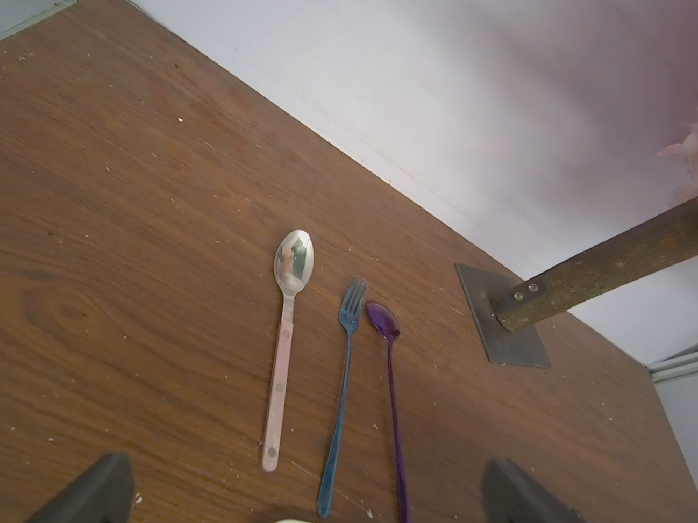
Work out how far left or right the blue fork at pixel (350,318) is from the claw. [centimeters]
right: 5.3 cm
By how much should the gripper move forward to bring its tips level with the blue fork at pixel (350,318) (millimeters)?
266 mm
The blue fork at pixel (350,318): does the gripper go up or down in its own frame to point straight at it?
down
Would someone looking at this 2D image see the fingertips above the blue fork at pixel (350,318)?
no
